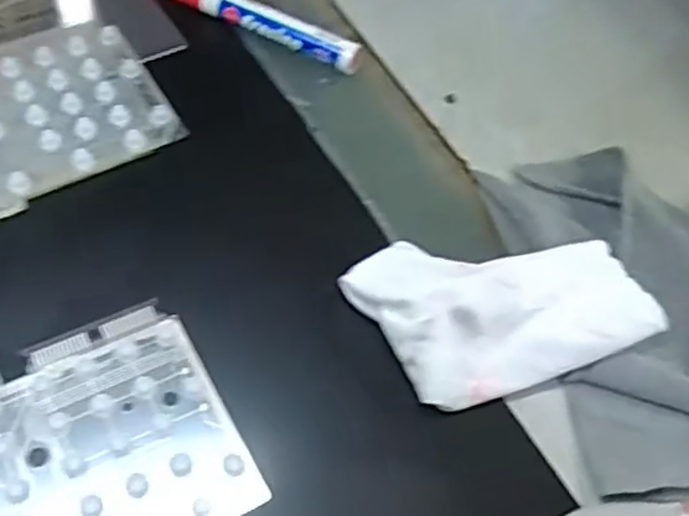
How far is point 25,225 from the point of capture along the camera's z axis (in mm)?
333

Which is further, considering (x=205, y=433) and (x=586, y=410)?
(x=586, y=410)

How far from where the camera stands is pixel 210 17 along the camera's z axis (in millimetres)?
436

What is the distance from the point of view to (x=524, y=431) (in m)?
0.313

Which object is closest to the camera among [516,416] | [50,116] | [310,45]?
[516,416]

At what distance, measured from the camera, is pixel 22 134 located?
358 mm

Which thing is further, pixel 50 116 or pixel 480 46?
pixel 480 46

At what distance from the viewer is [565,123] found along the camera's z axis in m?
0.428

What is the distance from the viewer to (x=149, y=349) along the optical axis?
11.98 inches

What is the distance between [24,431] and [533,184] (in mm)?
277

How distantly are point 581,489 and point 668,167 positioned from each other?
0.190 m

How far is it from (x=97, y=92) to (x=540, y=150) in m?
0.242

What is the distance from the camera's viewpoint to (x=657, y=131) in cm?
42.8

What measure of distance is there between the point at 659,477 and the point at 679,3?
0.333 metres

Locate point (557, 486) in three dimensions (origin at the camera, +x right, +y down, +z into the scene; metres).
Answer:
(0.087, 0.095, 0.301)

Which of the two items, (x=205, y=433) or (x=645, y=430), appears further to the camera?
(x=645, y=430)

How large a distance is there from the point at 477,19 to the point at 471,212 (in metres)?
0.160

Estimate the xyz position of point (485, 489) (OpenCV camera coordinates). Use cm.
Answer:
(5.8, 9.6, 29.8)

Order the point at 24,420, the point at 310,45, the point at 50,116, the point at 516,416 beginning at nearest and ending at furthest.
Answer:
1. the point at 24,420
2. the point at 516,416
3. the point at 50,116
4. the point at 310,45

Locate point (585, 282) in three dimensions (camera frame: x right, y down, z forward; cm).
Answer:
(10.4, 1.2, 32.9)

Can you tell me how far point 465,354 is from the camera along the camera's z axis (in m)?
0.305

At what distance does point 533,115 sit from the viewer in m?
0.431

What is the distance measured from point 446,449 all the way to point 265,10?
269mm
